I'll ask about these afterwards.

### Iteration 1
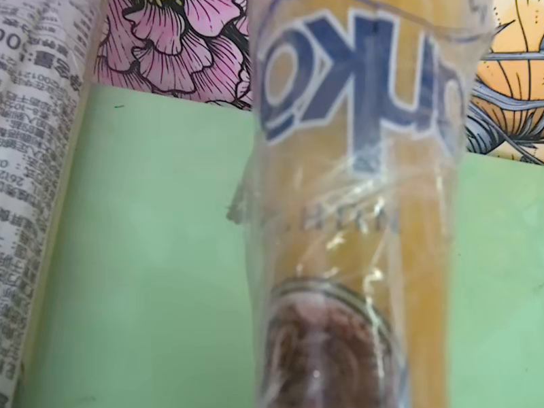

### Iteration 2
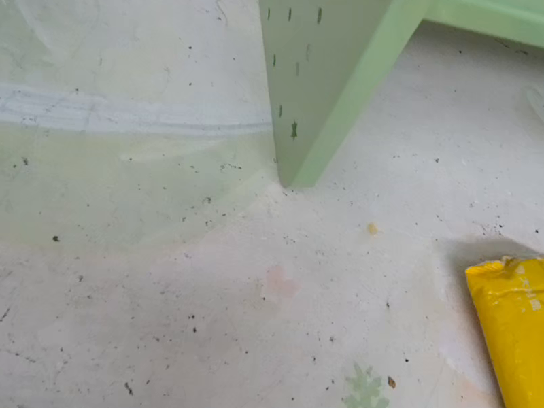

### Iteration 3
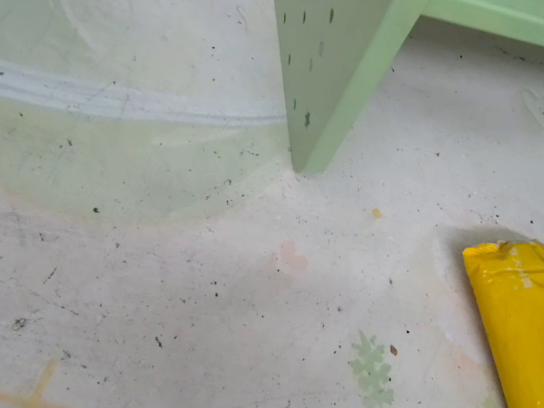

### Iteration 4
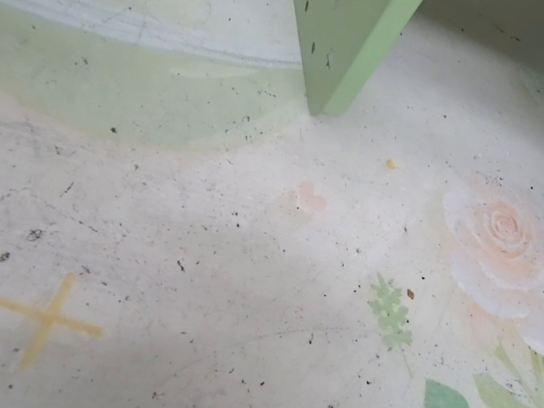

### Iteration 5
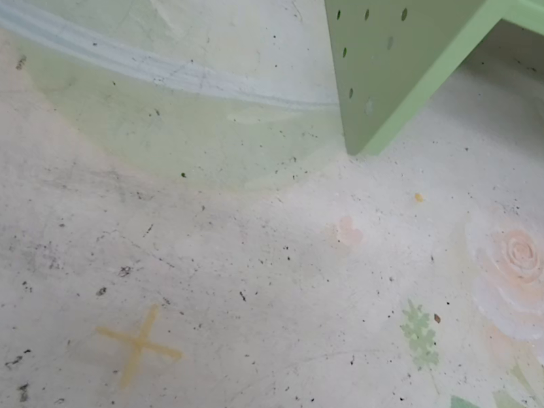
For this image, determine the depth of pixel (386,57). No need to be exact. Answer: 241 millimeters.
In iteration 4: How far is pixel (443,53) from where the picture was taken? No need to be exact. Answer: 327 millimeters.
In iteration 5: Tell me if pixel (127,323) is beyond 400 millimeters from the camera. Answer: No.
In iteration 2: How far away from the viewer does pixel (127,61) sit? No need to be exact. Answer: 244 millimeters.
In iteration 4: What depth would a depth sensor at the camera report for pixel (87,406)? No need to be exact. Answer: 163 millimeters.
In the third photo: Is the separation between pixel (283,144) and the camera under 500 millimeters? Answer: Yes.
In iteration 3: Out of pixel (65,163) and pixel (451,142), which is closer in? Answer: Pixel (65,163).
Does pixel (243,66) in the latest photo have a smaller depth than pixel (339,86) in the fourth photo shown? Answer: No.
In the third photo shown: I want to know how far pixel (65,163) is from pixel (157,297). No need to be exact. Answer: 72 millimeters.
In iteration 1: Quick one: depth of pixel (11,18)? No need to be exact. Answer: 173 millimeters.
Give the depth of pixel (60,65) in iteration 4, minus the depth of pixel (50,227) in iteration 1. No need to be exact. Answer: 72 millimeters.
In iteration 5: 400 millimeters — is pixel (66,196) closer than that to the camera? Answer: Yes.
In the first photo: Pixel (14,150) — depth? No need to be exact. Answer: 143 millimeters.
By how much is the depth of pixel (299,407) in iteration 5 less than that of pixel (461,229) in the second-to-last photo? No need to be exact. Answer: 53 millimeters.
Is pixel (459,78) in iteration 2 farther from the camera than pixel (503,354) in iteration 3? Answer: Yes.
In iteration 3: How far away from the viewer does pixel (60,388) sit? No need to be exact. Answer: 189 millimeters.
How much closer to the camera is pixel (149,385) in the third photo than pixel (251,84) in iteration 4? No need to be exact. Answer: 55 millimeters.
